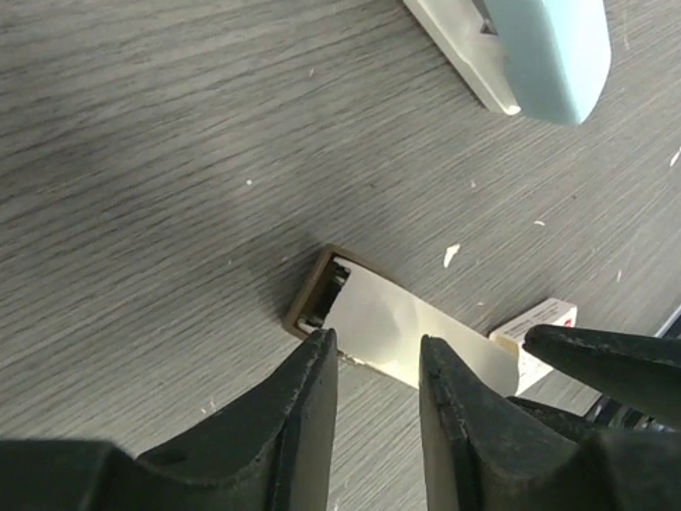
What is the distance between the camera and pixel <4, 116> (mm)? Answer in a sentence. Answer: The distance between the lens and pixel <4, 116> is 114 mm.
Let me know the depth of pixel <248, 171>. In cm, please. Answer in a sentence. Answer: Pixel <248, 171> lies at roughly 15.3 cm from the camera.
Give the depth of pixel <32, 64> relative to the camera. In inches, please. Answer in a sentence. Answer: The distance between the lens and pixel <32, 64> is 4.5 in.
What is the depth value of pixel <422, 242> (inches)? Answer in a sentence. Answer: From the viewpoint of this photo, pixel <422, 242> is 8.3 in away.
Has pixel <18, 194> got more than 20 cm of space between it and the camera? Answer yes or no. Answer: no
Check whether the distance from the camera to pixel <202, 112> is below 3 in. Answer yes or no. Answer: no
